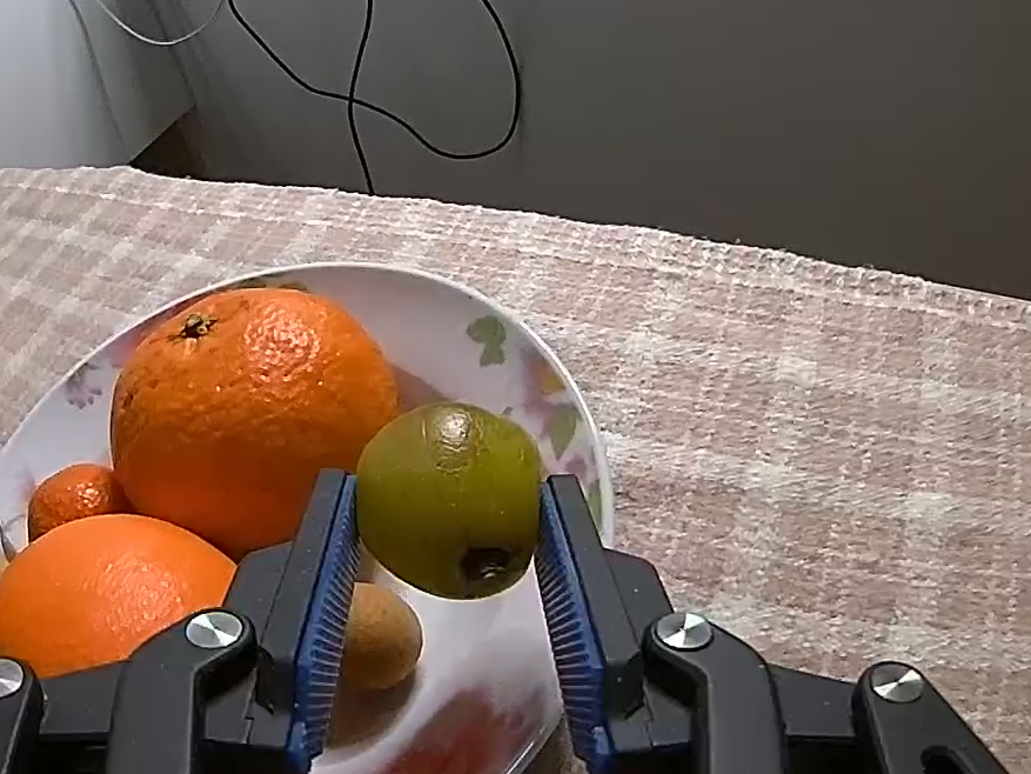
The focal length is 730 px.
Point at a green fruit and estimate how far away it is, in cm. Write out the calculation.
Pixel: (449, 478)
Endpoints: (441, 596), (454, 403)
Apparent span = √((454 − 441)² + (596 − 403)²) = 193 px
Physical span ≈ 3.2 cm
Depth = focal length × physical span ÷ apparent span = 730 × 3.2 ÷ 193 = 12.1 cm
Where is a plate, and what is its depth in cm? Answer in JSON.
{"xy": [417, 759], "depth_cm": 12.3}
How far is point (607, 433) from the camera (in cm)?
19.6
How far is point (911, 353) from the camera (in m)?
0.19
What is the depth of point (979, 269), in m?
0.46
